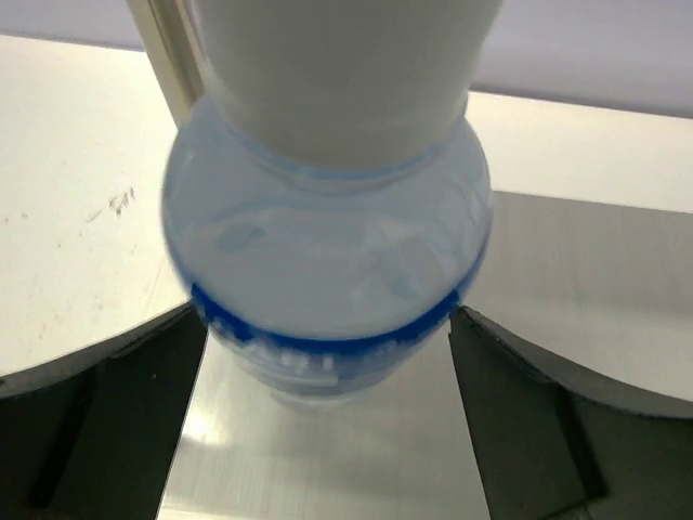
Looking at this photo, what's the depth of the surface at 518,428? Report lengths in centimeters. 9.1
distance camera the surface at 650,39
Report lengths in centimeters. 34.4
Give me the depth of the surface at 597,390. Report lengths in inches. 3.0
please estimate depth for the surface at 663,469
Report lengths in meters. 0.053
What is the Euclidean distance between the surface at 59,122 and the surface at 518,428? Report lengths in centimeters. 42.6
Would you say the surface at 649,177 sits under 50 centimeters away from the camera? Yep
